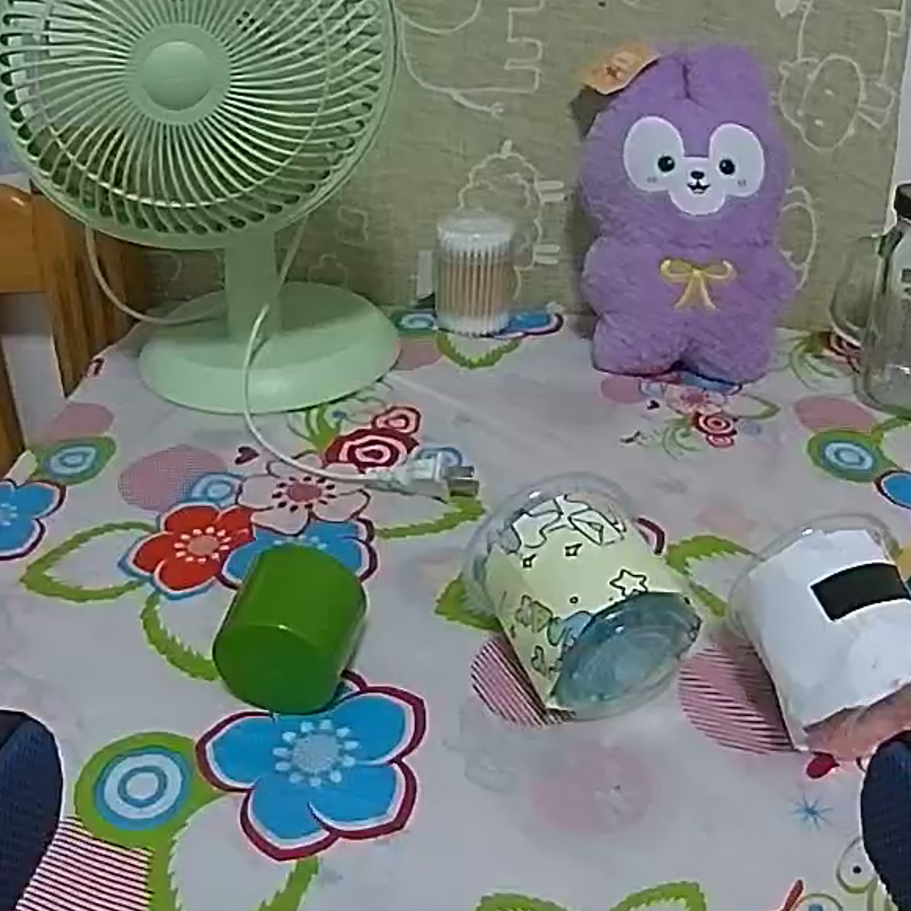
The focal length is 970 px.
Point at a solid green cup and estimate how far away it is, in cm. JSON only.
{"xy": [291, 627], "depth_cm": 34.8}
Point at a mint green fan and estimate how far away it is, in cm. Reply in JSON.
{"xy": [195, 40], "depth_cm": 43.0}
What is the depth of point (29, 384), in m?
0.77
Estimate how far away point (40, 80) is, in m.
0.45
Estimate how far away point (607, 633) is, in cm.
34.2
